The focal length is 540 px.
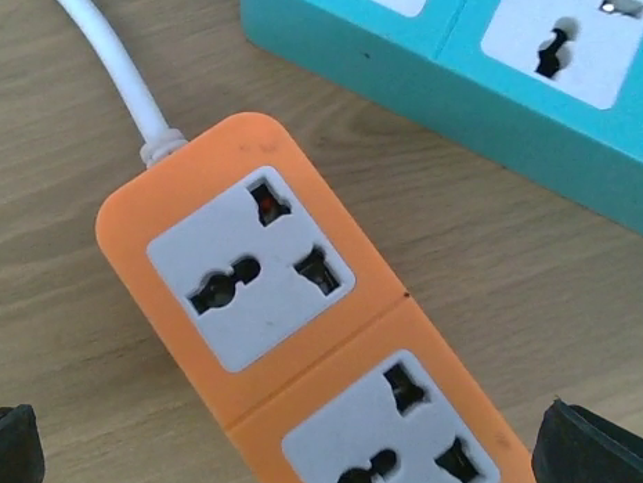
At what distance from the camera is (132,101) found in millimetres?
139

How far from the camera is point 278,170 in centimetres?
11.8

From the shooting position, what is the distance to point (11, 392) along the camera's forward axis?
0.134m

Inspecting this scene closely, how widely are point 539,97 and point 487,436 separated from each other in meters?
0.077

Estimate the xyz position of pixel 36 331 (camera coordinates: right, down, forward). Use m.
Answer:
(-0.075, 0.024, 0.138)

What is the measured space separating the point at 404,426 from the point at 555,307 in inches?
2.57

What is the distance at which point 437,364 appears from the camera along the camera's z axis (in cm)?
11.4

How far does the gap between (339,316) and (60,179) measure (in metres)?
0.089

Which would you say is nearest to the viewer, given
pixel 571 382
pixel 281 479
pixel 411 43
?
pixel 281 479

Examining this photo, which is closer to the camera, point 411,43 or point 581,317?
point 411,43

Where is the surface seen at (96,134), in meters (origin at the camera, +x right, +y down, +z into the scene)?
(-0.064, -0.030, 0.149)

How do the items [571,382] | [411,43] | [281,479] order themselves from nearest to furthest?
1. [281,479]
2. [411,43]
3. [571,382]

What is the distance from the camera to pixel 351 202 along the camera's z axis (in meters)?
0.152

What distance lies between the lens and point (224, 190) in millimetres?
116

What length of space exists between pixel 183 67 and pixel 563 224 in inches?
4.61

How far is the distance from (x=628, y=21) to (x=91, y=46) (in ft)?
0.462

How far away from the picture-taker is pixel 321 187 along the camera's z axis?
0.389ft

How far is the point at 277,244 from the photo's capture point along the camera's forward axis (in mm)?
114

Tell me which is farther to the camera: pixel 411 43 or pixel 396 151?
pixel 396 151

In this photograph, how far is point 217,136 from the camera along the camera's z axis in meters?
0.118

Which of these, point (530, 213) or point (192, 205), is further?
point (530, 213)

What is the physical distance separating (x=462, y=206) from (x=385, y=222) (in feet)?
0.073

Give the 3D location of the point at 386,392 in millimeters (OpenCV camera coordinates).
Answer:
(13, 31, 111)
